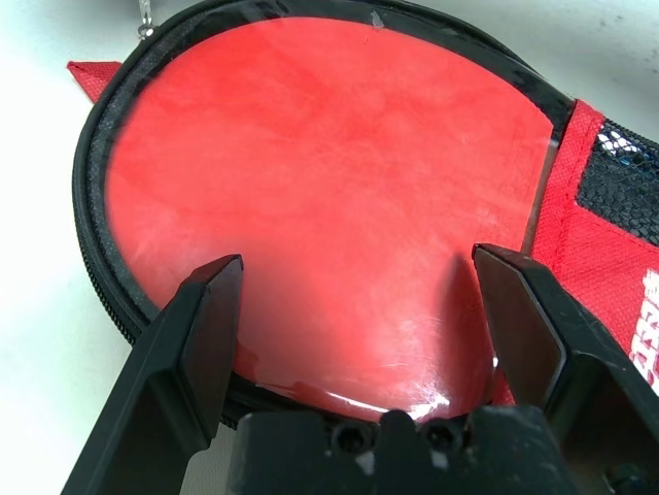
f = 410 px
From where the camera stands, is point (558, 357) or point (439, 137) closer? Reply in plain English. Between point (558, 357) and point (439, 137), the lens is nearest to point (558, 357).
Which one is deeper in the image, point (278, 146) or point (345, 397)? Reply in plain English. Of point (345, 397) and point (278, 146), the one sitting further away is point (278, 146).
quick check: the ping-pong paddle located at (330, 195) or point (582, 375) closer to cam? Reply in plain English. Between point (582, 375) and the ping-pong paddle located at (330, 195), the nearer to the camera turns out to be point (582, 375).
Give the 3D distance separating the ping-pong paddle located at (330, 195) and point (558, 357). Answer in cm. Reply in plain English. The 3D distance between the ping-pong paddle located at (330, 195) and point (558, 357) comes to 8.3cm.
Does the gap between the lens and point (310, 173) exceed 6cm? yes
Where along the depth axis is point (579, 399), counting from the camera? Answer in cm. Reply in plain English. The depth of point (579, 399) is 7.6cm.
